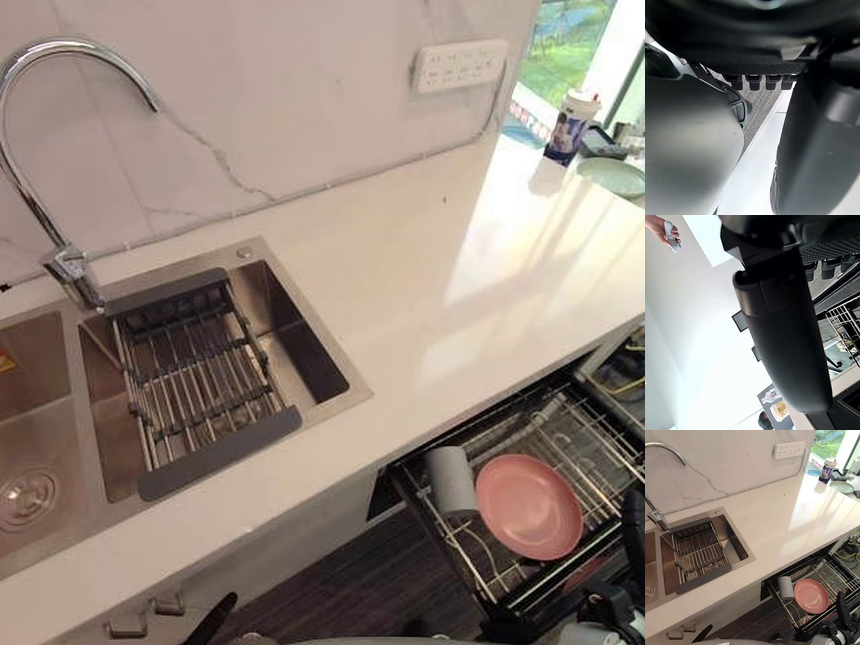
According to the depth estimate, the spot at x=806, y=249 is 53 millimetres from the camera.
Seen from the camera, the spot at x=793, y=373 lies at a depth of 61 millimetres.
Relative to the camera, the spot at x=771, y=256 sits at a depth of 46 millimetres.
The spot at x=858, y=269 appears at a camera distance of 183 millimetres.
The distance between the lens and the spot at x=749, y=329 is 62 millimetres.
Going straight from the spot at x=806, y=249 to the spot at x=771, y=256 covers 18 millimetres.
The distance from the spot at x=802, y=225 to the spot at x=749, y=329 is 43 millimetres.
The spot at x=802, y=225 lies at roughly 42 millimetres from the camera.
